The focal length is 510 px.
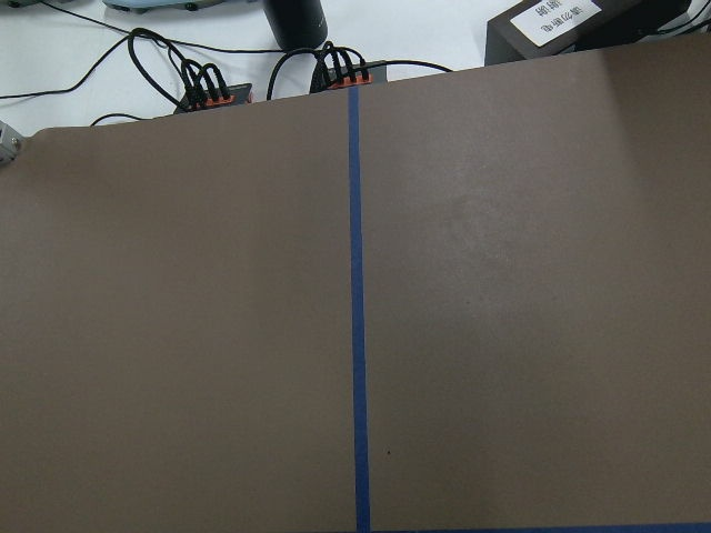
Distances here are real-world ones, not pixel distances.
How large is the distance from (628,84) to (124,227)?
48.5 centimetres

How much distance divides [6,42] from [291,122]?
60.5 cm

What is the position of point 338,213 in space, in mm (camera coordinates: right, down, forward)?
(-16, -46, 462)

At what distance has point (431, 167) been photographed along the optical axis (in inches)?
18.17

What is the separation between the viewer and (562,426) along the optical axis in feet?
1.201

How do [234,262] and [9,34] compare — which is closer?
[234,262]

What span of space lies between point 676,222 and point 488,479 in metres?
0.248

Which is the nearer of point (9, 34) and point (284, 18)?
point (284, 18)

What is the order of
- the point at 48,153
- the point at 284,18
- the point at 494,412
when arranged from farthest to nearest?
1. the point at 284,18
2. the point at 48,153
3. the point at 494,412

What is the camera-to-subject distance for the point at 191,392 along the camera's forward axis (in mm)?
425

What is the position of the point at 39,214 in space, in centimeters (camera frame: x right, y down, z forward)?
(-32.4, -5.1, 52.3)

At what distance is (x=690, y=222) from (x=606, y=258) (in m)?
0.072

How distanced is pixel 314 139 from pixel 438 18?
0.288m

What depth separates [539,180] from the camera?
0.439 m

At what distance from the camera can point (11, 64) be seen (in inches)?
30.70

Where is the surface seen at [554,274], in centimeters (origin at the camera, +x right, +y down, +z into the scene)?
(15.8, 0.8, 40.7)

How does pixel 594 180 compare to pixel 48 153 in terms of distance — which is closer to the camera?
pixel 594 180

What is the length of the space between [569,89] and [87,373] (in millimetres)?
500

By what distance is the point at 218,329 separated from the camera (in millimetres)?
442

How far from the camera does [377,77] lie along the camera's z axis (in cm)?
60.2

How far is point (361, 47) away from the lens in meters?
0.659

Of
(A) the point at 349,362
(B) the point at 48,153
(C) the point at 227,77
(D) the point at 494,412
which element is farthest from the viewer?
(C) the point at 227,77

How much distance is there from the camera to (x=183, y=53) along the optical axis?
2.348 feet
